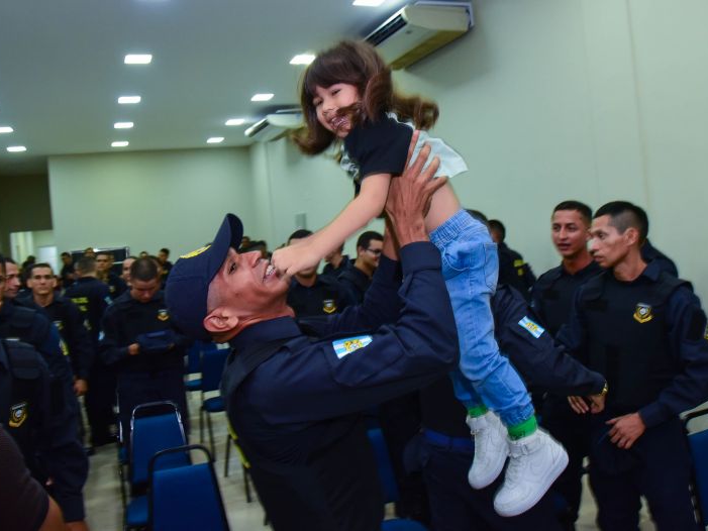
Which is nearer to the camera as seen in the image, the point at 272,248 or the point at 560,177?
the point at 560,177

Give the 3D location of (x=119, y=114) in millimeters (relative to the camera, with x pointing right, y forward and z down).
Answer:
(-4154, 11243, -2677)

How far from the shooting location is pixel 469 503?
85.0 inches

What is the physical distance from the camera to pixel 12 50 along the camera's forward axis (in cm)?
742

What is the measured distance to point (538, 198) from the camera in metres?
6.05

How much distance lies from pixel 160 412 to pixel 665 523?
352cm

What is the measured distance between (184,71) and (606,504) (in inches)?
308

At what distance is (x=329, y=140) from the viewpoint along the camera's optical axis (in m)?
2.05

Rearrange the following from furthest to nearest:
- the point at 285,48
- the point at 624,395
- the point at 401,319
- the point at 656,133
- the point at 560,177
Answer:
the point at 285,48 > the point at 560,177 > the point at 656,133 > the point at 624,395 > the point at 401,319

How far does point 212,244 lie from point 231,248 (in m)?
0.05

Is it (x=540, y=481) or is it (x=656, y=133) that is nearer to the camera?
(x=540, y=481)

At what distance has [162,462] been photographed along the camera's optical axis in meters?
3.55

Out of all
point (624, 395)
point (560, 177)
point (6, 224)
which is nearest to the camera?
point (624, 395)

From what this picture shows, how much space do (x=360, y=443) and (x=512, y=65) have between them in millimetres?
5501

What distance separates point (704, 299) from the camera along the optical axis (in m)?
4.33

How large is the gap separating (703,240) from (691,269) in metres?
0.23

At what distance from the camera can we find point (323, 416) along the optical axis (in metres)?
1.40

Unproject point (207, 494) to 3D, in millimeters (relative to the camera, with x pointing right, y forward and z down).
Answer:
(-615, 2661, 960)

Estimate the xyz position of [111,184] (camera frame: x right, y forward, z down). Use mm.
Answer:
(-5837, 15274, -1958)

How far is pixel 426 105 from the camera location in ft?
6.12

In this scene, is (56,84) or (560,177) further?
(56,84)

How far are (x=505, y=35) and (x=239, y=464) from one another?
15.6 feet

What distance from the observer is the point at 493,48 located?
6467 millimetres
